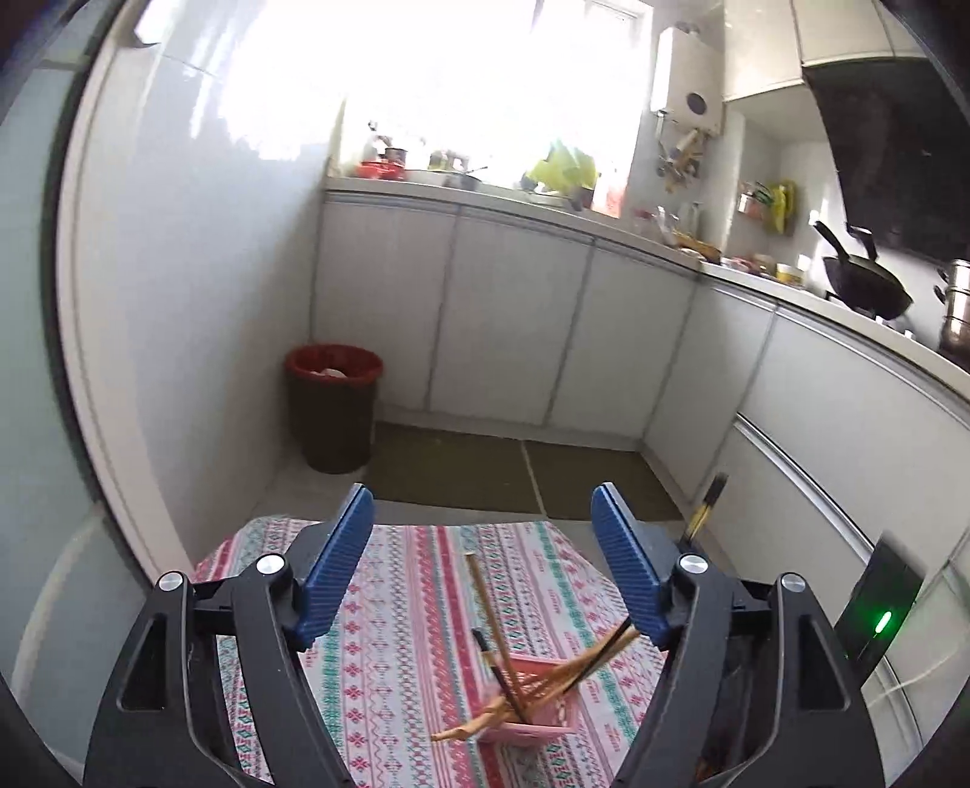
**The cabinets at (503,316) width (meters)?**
The cabinets at (503,316): about 0.400 m.

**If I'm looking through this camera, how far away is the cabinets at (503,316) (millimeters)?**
1103 mm.

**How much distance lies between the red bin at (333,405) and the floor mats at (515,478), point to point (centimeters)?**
My estimate is 58.3 cm.

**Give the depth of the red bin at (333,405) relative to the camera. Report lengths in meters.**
0.879 m from the camera.

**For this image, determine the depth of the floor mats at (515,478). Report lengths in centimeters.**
It's about 113.6 cm away.

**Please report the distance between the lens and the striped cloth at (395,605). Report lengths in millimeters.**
It's 398 mm away.

